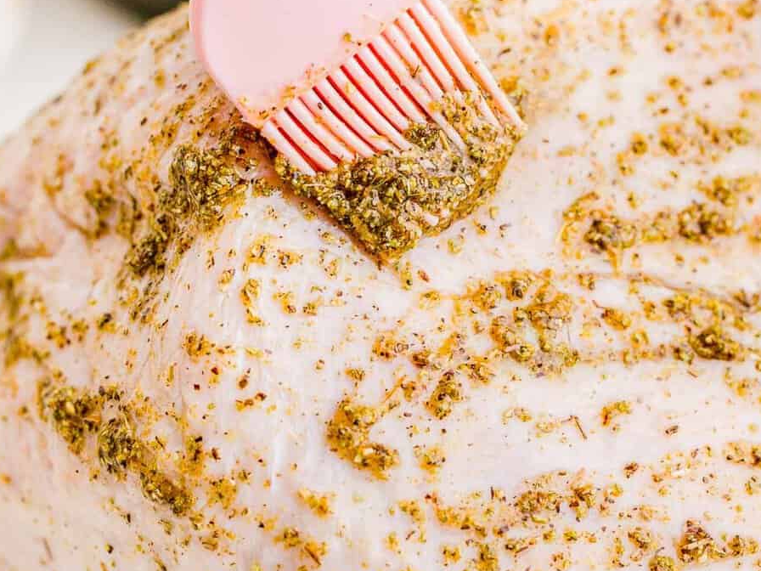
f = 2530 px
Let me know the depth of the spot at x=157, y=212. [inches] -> approximately 18.1 in
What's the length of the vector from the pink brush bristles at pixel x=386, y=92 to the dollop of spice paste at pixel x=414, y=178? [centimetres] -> approximately 1.6 cm
